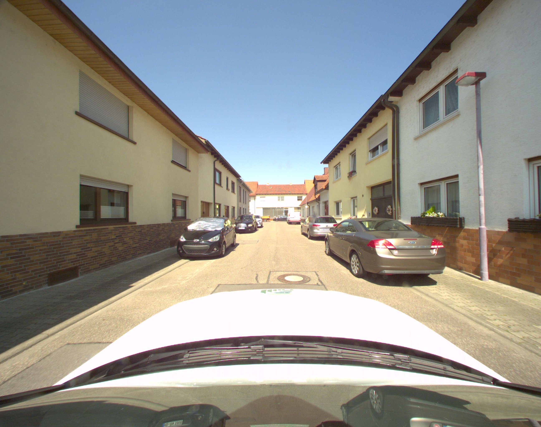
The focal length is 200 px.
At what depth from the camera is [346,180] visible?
13.8 m

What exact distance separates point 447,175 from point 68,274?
10.1 meters

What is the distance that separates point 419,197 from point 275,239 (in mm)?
7418

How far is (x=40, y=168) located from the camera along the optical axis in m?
4.24

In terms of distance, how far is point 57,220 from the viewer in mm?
4582

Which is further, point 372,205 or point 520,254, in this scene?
point 372,205

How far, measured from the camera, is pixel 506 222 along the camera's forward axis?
13.4 ft

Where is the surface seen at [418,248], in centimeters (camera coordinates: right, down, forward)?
(298, 75, 419)

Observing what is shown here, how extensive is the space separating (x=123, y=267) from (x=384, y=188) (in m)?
10.7

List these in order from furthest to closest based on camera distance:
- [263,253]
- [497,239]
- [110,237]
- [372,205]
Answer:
[372,205] > [263,253] > [110,237] > [497,239]

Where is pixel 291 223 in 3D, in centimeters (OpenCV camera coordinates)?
(256, 163, 3080)

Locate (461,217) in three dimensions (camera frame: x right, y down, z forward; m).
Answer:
(4.80, 0.14, 5.19)

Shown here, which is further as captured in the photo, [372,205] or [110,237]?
[372,205]

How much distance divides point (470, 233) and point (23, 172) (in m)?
9.86

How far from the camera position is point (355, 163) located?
12.0 m

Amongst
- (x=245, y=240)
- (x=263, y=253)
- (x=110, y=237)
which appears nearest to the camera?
(x=110, y=237)

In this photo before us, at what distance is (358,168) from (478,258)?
7930mm

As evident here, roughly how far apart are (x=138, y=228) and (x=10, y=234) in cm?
348

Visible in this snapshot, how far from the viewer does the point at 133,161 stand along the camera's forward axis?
23.2 ft

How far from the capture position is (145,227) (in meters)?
7.64

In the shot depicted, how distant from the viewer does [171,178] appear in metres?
9.60

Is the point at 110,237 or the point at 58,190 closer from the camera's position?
the point at 58,190

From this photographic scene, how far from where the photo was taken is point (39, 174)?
4247 mm
